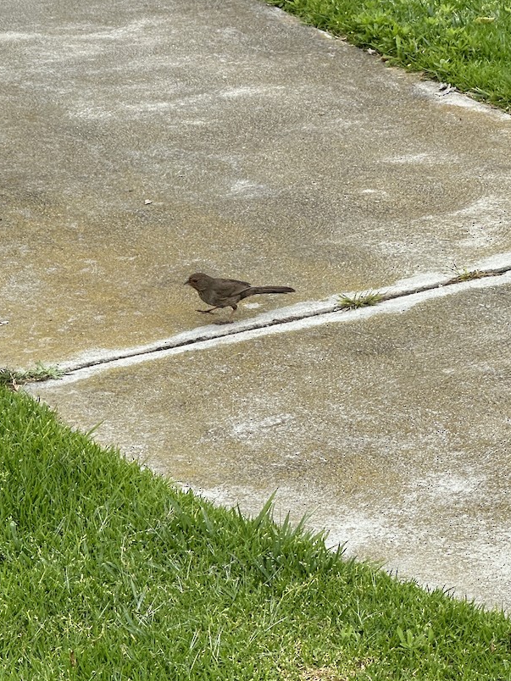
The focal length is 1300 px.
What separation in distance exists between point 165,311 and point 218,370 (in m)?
0.43

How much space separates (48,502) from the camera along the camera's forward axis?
10.7 feet

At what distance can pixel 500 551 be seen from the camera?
311 cm

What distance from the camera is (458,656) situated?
2.76 m

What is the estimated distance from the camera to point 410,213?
197 inches

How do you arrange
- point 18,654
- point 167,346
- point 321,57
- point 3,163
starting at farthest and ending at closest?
point 321,57 > point 3,163 > point 167,346 > point 18,654

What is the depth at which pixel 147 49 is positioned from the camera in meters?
6.83

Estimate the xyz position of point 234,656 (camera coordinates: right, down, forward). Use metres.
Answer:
(-0.04, 0.67, 2.77)

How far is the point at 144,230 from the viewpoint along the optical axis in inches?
193

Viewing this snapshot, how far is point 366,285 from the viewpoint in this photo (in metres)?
4.45

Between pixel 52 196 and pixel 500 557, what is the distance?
2.74 m

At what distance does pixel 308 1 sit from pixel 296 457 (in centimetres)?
452

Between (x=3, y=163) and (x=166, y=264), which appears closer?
(x=166, y=264)

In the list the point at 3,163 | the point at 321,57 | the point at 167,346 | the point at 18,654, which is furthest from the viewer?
the point at 321,57

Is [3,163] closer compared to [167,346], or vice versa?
[167,346]

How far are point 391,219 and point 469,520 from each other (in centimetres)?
195

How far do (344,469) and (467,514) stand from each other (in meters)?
0.36

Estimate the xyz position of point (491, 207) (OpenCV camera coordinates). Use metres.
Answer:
(0.92, -0.52, 5.02)

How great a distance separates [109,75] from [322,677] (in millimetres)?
4334

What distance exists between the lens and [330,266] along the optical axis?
4.59 m

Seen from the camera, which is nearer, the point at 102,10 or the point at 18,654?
the point at 18,654

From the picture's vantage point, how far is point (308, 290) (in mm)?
4429

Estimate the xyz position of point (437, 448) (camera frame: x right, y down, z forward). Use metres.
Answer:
(0.49, 0.29, 3.52)
